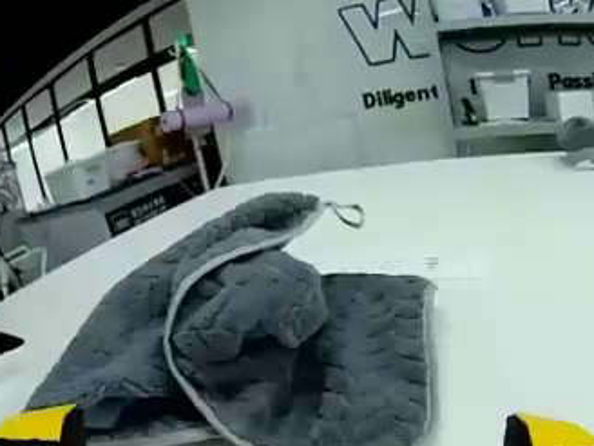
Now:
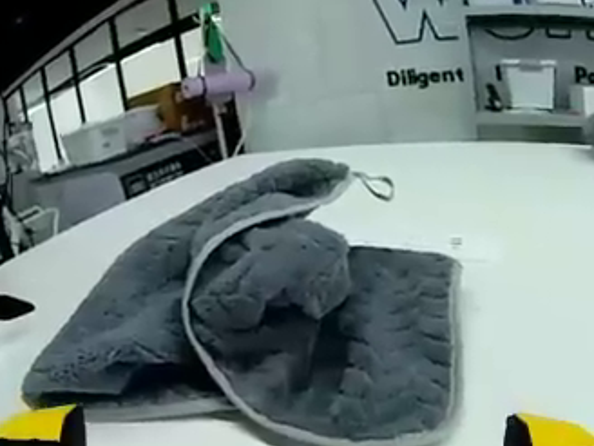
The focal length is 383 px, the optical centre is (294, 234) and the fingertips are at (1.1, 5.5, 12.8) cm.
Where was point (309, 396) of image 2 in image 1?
[292, 420]
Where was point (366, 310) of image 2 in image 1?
[341, 336]
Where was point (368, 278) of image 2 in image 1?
[343, 304]
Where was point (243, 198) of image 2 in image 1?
[217, 235]
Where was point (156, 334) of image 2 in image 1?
[142, 370]
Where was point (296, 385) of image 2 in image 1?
[277, 411]
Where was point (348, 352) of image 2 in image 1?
[325, 378]
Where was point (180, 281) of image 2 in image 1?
[162, 318]
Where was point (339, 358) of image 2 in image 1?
[316, 383]
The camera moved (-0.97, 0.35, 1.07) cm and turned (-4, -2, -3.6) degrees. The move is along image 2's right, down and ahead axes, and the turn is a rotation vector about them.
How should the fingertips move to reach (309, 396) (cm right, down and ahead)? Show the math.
In image 1: (292, 420)
Lens distortion: too large to triangulate
Depth by eye: about 19.9 cm
Right of the camera: about 0.8 cm
Down from the camera: about 8.9 cm
From the fingertips = (right, down, depth) - fingertips = (0.8, 8.9, 19.9) - (1.1, 5.5, 12.8) = (-0.3, 3.4, 7.1) cm
Between the fingers? no
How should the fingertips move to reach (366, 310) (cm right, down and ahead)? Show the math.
In image 1: (341, 336)
Lens distortion: small
Corrected for the turn = (341, 336) rotated by (4, 2, 3.6) degrees = (348, 311)
Parallax in x = 348 - 366 = -18 px
Pixels from centre = 348 - 294 = 54 px
Depth = (focal length * move right - pixels from centre * move ahead) / parallax = (383 * (-0.97) - 54 * 1.07) / (-18) = (-371.51 - 57.78) / (-18) = -429.29 / (-18) = 23.8 cm
Right of the camera: about 4.6 cm
Down from the camera: about 4.9 cm
From the fingertips = (right, down, depth) - fingertips = (4.6, 4.9, 23.8) - (1.1, 5.5, 12.8) = (3.5, -0.6, 11.0) cm
Between the fingers? no
